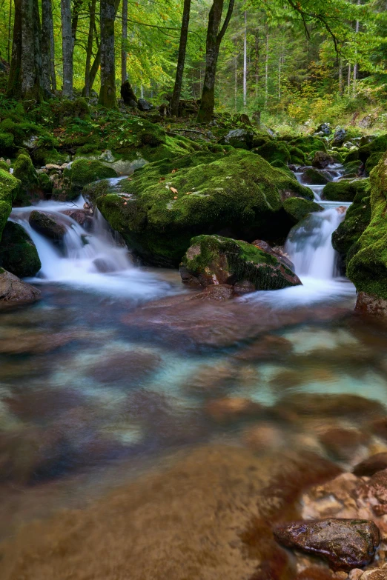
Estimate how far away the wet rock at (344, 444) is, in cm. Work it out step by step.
Opposite edges: (319, 438), (369, 438)
Physical size ≈ 32.9 cm
Size in the image = 369 − 319 = 50 px
Focal length ≈ 390 px
Distance from the camera = focal length × physical size / size in the image = 390 × 32.9 / 50 = 256.6 cm
